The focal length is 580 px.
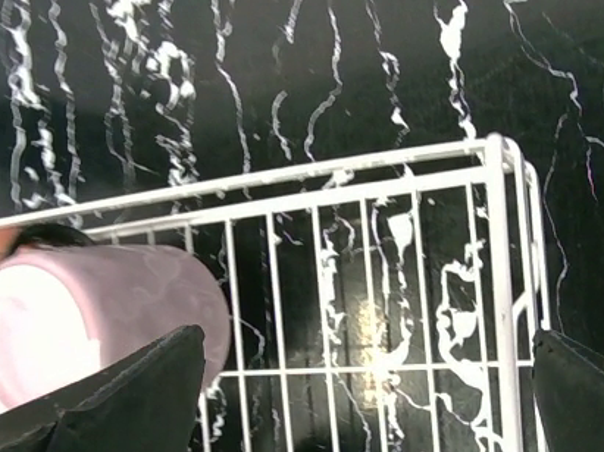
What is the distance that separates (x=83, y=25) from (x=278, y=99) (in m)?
0.169

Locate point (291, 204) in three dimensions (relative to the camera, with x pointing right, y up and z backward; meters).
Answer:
(-0.005, 0.012, -0.350)

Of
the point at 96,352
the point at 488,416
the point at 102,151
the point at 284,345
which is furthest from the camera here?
the point at 102,151

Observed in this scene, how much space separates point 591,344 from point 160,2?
1.115 ft

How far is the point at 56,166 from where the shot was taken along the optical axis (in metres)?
0.438

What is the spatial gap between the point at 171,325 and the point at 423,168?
155 millimetres

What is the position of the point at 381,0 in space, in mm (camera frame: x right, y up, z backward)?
(45, 127, -331)

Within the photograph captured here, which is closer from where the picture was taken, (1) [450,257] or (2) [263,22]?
(1) [450,257]

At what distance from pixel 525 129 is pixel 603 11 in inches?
2.67

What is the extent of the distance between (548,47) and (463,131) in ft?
0.194

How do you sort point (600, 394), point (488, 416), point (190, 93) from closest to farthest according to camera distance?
point (600, 394), point (488, 416), point (190, 93)

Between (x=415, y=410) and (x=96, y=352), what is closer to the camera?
(x=96, y=352)

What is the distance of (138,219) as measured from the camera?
40.3 cm

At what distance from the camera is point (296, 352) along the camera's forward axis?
344mm

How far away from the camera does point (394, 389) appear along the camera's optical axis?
12.38 inches

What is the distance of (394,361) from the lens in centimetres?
31.5

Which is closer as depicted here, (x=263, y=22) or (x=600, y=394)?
(x=600, y=394)

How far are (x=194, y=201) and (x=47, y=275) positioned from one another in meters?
0.141

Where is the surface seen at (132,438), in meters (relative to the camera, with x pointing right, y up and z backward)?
(-0.031, -0.040, -0.109)

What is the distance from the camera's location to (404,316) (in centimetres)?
31.4

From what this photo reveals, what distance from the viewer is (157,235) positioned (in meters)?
0.394

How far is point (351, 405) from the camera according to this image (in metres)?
0.326

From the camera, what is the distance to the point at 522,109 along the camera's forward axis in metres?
0.292
